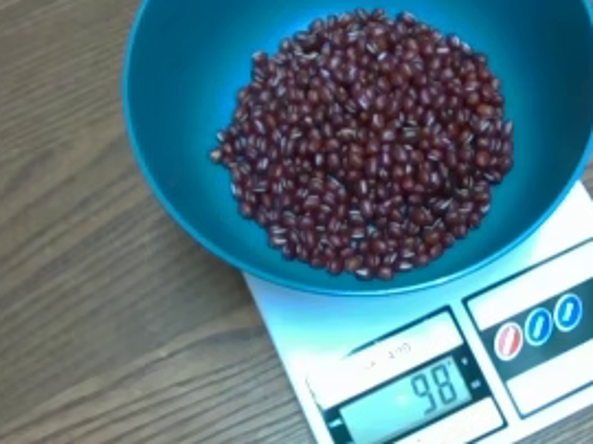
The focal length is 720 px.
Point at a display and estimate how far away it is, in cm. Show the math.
Position in the image: (427, 394)
Edges: (350, 430), (461, 378)
Span in the image = √((461 - 350)² + (430 - 378)²) = 123 px
True span ≈ 5.1 cm
Distance = focal length × true span / span in the image = 720 × 5.1 / 123 = 29.9 cm
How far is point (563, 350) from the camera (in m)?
0.301
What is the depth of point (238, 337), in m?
0.323
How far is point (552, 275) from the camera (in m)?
0.307
